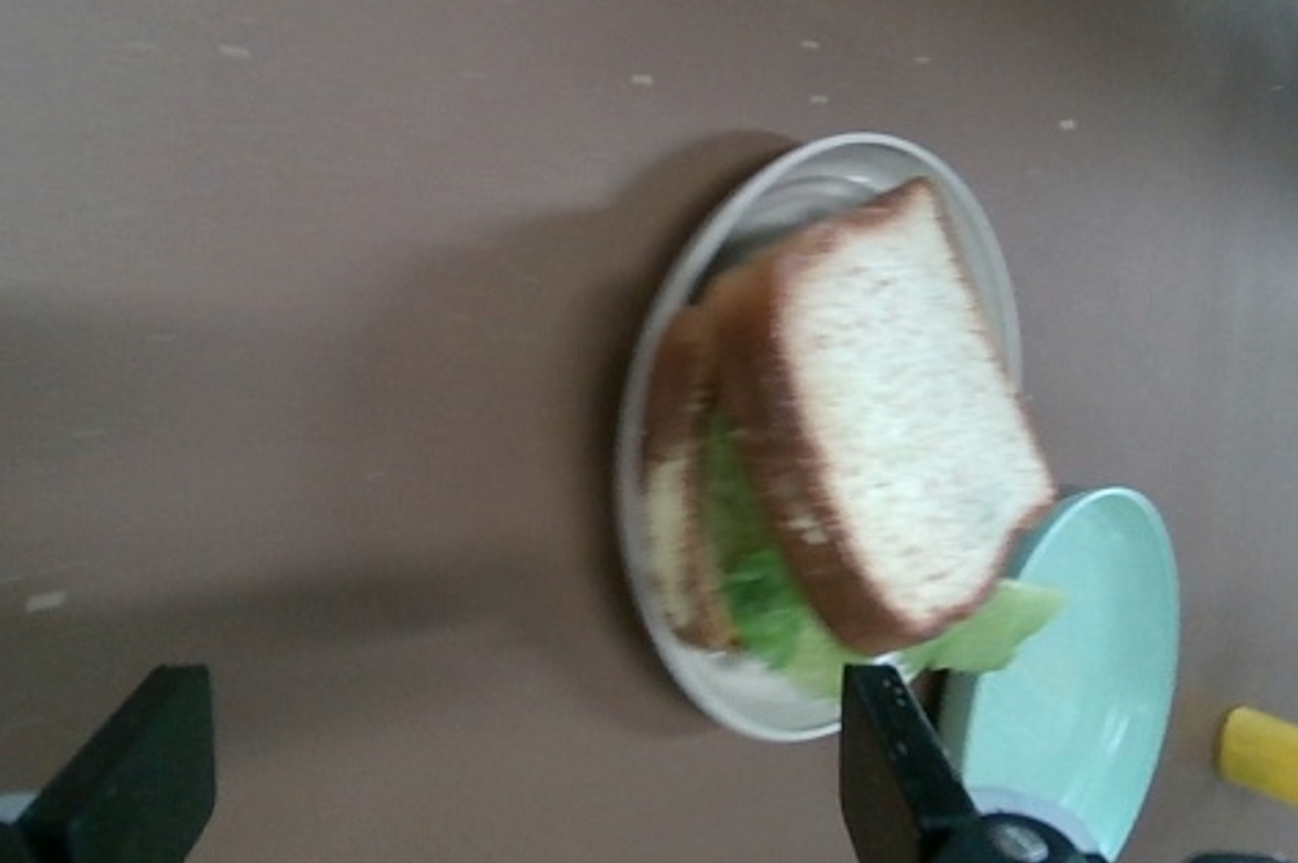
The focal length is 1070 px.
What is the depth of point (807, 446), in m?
0.262
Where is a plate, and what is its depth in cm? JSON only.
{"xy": [1068, 724], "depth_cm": 51.2}
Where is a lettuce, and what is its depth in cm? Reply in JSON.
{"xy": [774, 622], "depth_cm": 28.8}
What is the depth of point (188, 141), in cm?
22.7
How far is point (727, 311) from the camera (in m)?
0.274
